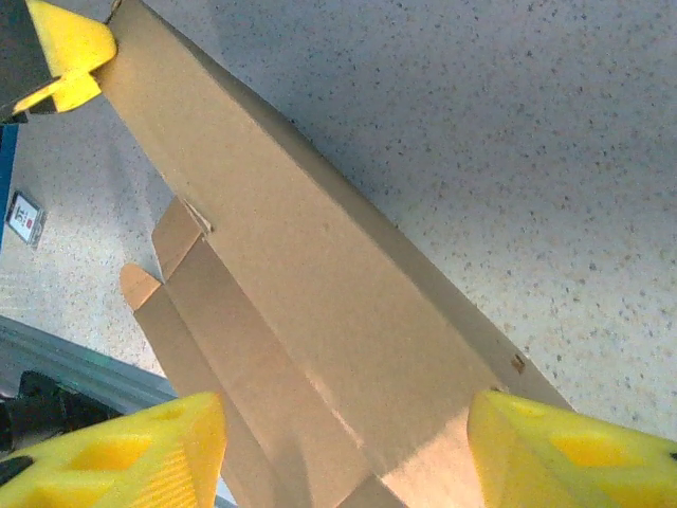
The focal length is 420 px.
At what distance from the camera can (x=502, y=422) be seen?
7.5 centimetres

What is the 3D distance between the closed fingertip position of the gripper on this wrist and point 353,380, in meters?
0.043

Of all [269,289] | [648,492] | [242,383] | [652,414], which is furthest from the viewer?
[242,383]

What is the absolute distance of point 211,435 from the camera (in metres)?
0.085

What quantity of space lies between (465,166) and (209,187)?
0.595 ft

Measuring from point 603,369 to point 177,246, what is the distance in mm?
372

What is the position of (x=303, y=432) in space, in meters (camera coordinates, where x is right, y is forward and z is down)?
(-0.030, 0.329, 0.139)

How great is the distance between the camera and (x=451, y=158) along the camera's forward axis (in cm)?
29.0

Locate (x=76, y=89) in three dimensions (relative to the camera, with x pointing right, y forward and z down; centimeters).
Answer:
(-16.5, 25.7, -10.6)

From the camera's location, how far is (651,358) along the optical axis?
0.225 m

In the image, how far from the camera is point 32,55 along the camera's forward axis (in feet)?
0.651

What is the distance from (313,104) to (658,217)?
0.850ft

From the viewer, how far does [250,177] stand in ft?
0.544

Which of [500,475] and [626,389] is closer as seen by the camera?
[500,475]

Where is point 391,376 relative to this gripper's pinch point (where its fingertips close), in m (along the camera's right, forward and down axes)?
(0.015, 0.037, 0.002)

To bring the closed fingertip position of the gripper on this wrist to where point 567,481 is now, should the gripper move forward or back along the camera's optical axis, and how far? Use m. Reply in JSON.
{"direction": "back", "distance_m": 0.037}

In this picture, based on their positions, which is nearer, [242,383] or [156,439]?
[156,439]

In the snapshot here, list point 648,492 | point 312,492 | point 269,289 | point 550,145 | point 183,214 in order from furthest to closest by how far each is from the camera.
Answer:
point 183,214
point 312,492
point 550,145
point 269,289
point 648,492

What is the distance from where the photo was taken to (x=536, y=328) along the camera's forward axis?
0.834 feet

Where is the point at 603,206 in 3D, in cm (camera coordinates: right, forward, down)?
(15.5, 24.2, -3.0)

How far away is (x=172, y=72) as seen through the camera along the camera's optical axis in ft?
0.652

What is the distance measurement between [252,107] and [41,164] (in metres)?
0.530

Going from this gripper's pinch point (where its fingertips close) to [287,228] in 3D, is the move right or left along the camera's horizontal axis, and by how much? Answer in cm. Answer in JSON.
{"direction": "left", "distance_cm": 2.1}

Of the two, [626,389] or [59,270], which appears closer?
[626,389]

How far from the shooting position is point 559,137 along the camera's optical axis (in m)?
0.257

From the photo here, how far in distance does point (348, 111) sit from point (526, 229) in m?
0.166
